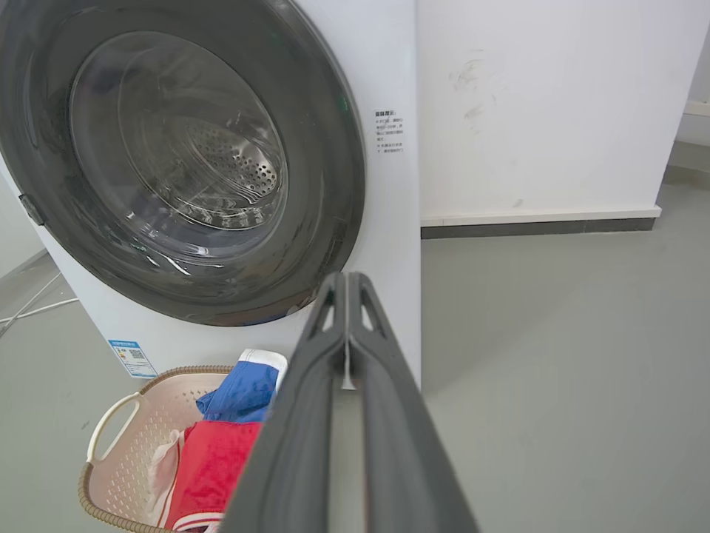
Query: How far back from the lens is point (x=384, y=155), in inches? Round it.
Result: Its depth is about 17 in.
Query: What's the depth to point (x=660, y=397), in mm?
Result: About 649 mm from the camera.
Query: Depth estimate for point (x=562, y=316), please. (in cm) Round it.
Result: That's 83 cm.
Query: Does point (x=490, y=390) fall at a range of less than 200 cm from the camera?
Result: yep
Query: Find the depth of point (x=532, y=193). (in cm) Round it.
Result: Maybe 105 cm.
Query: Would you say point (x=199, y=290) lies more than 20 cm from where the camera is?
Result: yep
